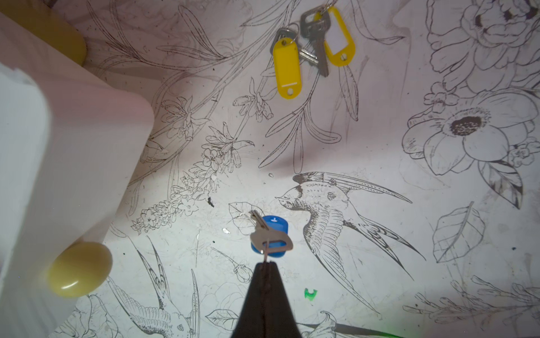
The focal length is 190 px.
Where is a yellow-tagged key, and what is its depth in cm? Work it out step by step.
Position in the image: (285, 48)
Edge pixels: (274, 69), (299, 66)
Span in pixels = sqrt((299 - 274)**2 + (69 - 66)**2) = 25 px
Real span ~ 2.2 cm
Distance = focal length * real span / span in pixels = 190 * 2.2 / 25 = 16.7 cm
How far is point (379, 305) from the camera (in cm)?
19.5
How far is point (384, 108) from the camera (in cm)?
16.9
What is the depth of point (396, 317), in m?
0.195
